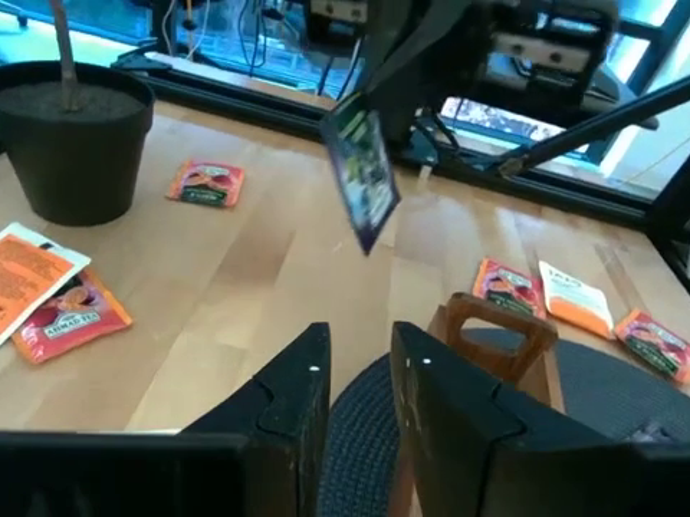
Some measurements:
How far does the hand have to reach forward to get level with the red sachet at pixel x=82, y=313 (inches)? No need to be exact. 7 in
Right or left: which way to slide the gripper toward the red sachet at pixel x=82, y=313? left
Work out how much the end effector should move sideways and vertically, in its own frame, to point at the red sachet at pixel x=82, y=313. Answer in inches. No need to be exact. left 6 in, then down 3 in
